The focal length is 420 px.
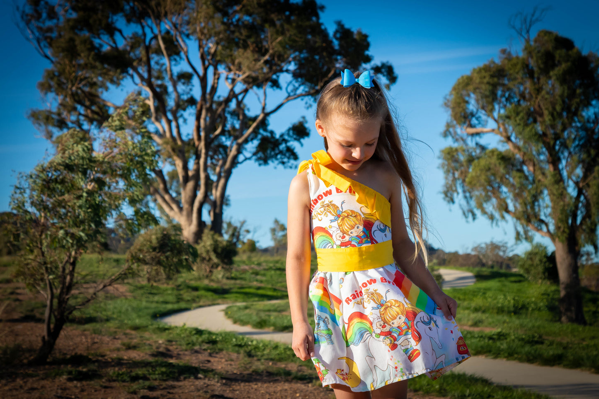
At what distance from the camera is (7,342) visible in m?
4.60

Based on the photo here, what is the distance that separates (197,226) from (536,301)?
39.9 ft

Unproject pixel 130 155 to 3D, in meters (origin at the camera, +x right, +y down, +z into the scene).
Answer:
(-1.74, -0.46, 4.35)

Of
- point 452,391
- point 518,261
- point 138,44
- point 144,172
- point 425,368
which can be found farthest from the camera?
point 138,44

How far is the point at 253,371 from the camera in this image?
15.1 feet

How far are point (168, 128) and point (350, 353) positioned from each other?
17403mm

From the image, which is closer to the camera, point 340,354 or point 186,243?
point 340,354

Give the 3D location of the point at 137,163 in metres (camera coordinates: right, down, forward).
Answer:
(-1.68, -0.38, 4.37)

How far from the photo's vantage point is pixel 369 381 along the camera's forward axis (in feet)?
4.81

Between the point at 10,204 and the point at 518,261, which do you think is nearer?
the point at 10,204

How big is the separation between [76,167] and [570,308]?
11.8m

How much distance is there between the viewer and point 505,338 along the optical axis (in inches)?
259

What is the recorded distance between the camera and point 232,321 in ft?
26.7

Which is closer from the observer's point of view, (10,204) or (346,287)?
(346,287)

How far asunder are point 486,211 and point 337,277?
1149 centimetres

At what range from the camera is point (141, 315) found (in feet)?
27.3

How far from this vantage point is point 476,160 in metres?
12.4

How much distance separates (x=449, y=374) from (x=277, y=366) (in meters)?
1.88

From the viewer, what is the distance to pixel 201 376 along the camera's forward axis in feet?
14.0

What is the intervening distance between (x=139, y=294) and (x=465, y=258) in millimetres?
22543

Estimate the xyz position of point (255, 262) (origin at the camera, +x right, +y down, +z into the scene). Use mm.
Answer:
(-2491, 3630, 24156)

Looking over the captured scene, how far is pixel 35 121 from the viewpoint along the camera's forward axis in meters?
16.6

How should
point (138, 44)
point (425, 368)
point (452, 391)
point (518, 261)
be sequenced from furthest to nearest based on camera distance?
point (138, 44) → point (518, 261) → point (452, 391) → point (425, 368)
